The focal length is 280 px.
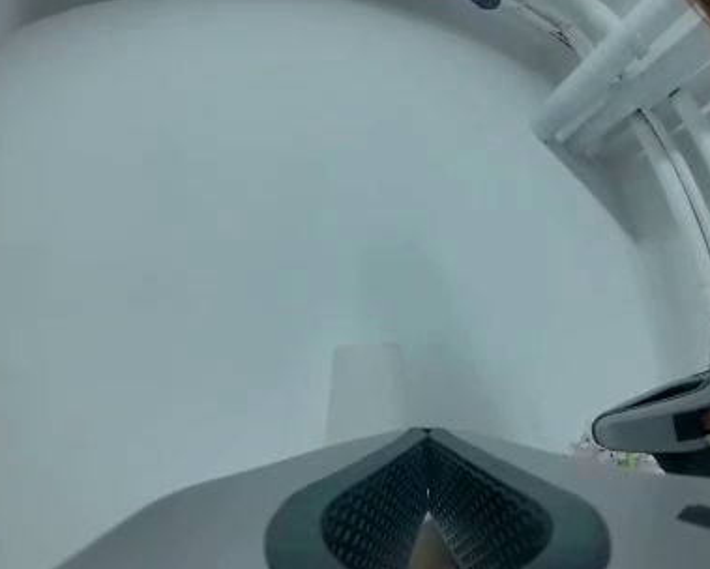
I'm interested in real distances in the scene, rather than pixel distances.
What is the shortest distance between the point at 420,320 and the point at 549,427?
1.520 feet

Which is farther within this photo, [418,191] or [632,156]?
[632,156]

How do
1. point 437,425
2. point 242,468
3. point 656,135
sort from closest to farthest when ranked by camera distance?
point 242,468 → point 437,425 → point 656,135

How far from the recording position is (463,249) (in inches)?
27.40

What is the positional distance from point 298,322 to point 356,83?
78.1 cm

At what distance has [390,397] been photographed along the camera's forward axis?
399mm

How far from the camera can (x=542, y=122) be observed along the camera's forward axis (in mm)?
924

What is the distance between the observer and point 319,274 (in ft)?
2.025

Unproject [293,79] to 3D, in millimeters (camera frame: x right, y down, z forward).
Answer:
(-218, -630, 795)

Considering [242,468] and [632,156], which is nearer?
[242,468]

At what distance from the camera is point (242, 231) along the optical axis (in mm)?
622

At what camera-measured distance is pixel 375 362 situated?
0.418 m

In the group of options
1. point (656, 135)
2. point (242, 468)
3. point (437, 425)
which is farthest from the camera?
point (656, 135)

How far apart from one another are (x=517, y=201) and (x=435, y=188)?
302mm

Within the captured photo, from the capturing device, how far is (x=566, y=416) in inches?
23.01

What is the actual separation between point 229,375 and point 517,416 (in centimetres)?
65.2

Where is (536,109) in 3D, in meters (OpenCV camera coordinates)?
(0.799, -0.849, 1.025)

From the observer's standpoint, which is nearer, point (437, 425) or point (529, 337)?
point (437, 425)

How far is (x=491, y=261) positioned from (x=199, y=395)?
0.745m

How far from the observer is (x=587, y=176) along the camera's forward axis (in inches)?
37.32

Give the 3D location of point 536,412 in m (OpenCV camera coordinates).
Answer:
(0.451, 0.335, 0.580)

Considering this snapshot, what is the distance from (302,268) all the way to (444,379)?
1.291ft

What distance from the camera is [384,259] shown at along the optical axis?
25.69 inches
